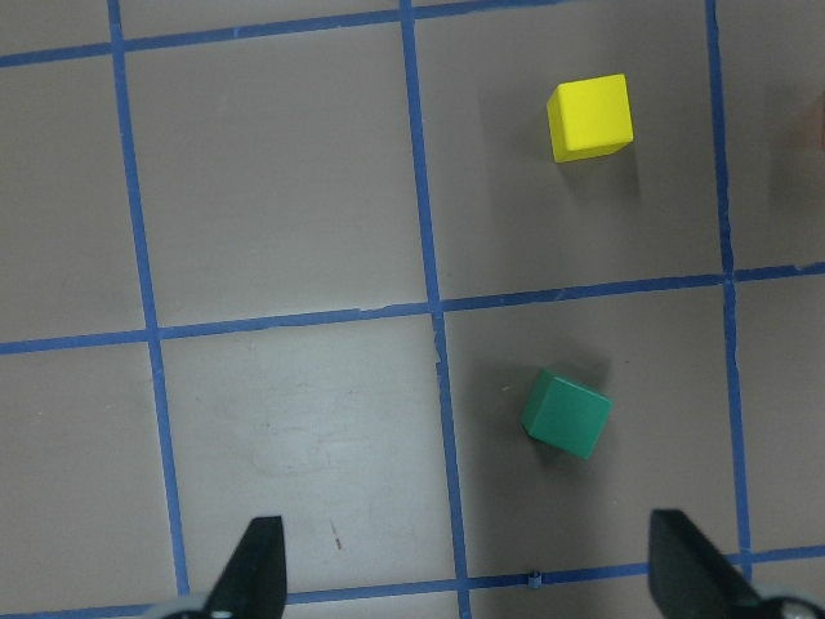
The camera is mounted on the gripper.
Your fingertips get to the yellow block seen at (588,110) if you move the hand 11.3 cm right, 17.4 cm up and 30.5 cm forward.
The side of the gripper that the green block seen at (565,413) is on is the right.
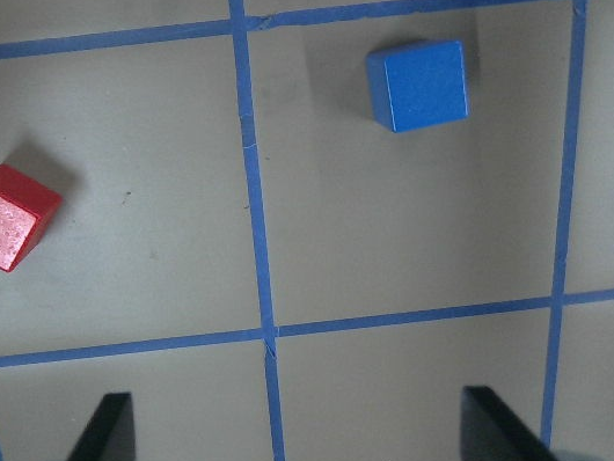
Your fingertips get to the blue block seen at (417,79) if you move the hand 8.9 cm right, 11.7 cm up and 18.8 cm forward.
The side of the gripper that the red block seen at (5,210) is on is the left.
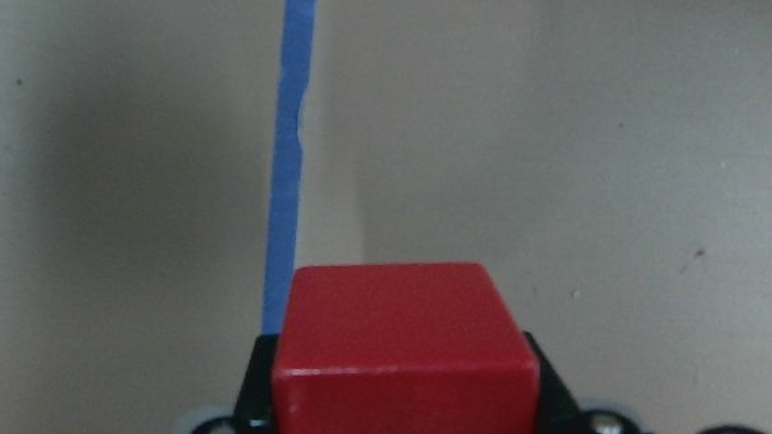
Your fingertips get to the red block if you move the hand 0.1 cm right, 1.8 cm up and 3.4 cm back.
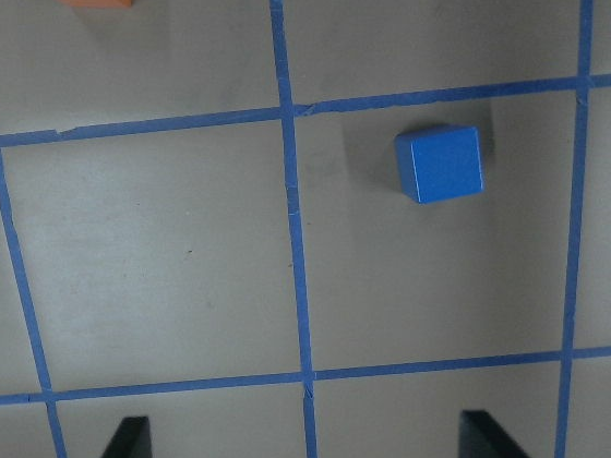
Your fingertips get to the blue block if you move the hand 11.6 cm right, 8.9 cm up and 22.3 cm forward.
